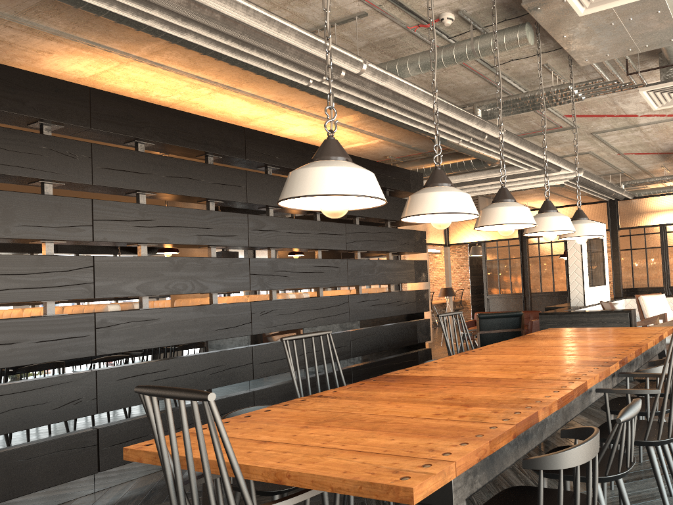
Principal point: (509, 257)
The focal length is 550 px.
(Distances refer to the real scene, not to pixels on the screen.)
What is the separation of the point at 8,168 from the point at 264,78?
1.93 metres

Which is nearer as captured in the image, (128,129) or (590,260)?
(128,129)

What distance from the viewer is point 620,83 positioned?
4.68 metres

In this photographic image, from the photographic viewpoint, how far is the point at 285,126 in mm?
6063

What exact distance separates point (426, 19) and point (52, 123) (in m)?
2.54

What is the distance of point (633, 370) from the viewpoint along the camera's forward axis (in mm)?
3419

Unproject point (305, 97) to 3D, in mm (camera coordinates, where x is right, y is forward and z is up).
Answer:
(-1942, 5193, 1523)

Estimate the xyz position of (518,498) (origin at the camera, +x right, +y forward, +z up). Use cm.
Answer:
(3, 200, -88)

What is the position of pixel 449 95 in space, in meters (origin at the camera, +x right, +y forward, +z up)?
(-0.60, 5.37, 1.59)

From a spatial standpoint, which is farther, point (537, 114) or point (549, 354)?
point (537, 114)

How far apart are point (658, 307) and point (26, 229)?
7700 mm

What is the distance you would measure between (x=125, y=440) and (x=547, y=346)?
118 inches

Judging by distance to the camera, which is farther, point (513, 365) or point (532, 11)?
point (532, 11)

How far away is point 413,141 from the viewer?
276 inches

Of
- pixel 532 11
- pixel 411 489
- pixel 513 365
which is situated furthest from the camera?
pixel 532 11

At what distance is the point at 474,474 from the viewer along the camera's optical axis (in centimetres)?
161

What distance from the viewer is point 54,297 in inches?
137

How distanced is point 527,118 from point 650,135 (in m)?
2.01

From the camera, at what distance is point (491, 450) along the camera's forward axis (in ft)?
5.33

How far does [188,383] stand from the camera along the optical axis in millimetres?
4226

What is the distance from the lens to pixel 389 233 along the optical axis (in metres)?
6.56

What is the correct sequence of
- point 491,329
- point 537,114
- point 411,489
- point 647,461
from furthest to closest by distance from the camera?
1. point 491,329
2. point 537,114
3. point 647,461
4. point 411,489

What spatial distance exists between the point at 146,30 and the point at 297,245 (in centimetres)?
247
